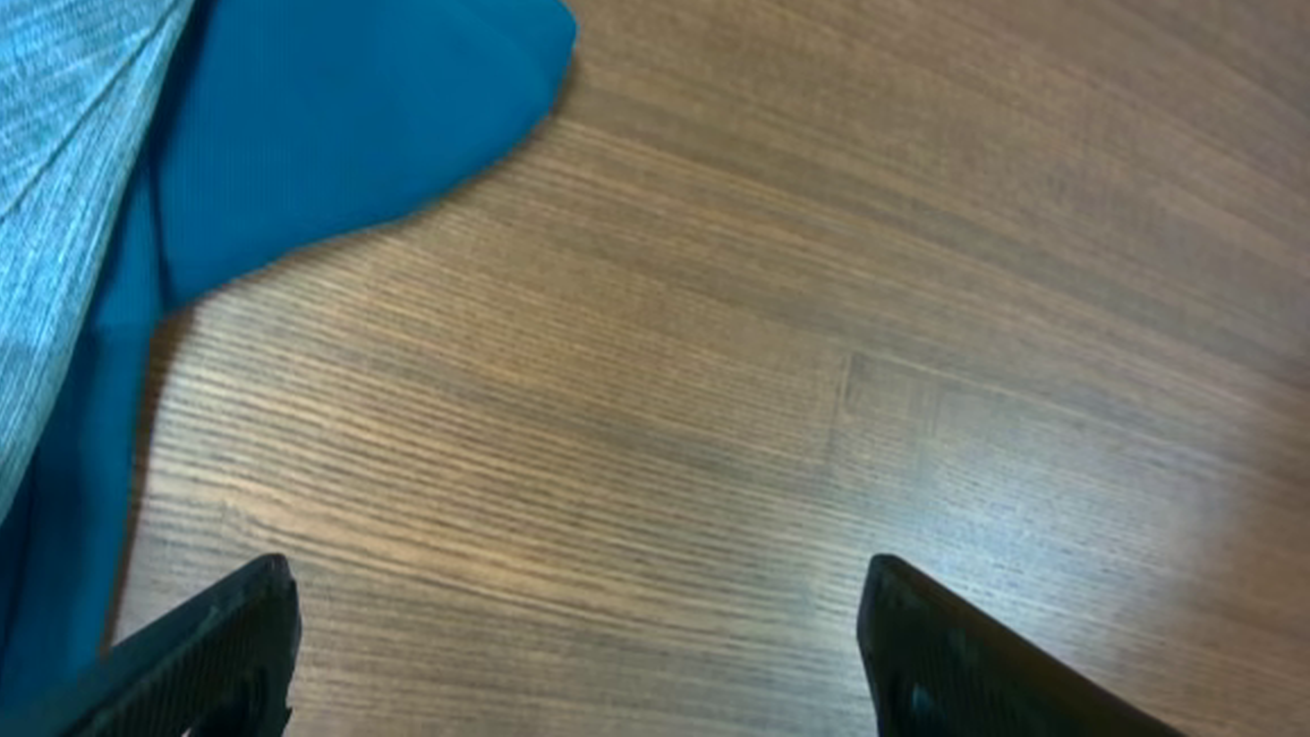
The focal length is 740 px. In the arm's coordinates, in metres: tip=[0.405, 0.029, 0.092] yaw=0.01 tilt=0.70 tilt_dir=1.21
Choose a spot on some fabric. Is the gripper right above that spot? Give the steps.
Fabric: at (23, 12)
Where the gripper would land: (463, 526)
Offset right in the image ≈ -0.098 m
Offset up in the image ≈ 0.104 m
Image right, in the arm's axes = (cos(yaw), sin(yaw)) = (cos(0.01), sin(0.01)) = (1.000, 0.010)
Image up, in the arm's axes = (-sin(yaw), cos(yaw)) = (-0.010, 1.000)
Move = offset right × image right + offset up × image up = -0.098 × (1.000, 0.010) + 0.104 × (-0.010, 1.000) = (-0.099, 0.103) m
Target = tip + move = (0.405, 0.029) + (-0.099, 0.103) = (0.306, 0.132) m
Distance to move = √((-0.099)² + 0.103²) = 0.143 m
Lined up (within 0.02 m)? 0.143 ≥ 0.02, so no
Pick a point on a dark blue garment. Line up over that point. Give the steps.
Dark blue garment: at (370, 60)
Where the gripper would land: (463, 526)
Offset right in the image ≈ -0.032 m
Offset up in the image ≈ 0.121 m
Image right, in the arm's axes = (cos(yaw), sin(yaw)) = (cos(0.01), sin(0.01)) = (1.000, 0.010)
Image up, in the arm's axes = (-sin(yaw), cos(yaw)) = (-0.010, 1.000)
Move = offset right × image right + offset up × image up = -0.032 × (1.000, 0.010) + 0.121 × (-0.010, 1.000) = (-0.033, 0.121) m
Target = tip + move = (0.405, 0.029) + (-0.033, 0.121) = (0.372, 0.150) m
Distance to move = √((-0.033)² + 0.121²) = 0.125 m
Lined up before the move (within 0.02 m)? 0.125 ≥ 0.02, so no
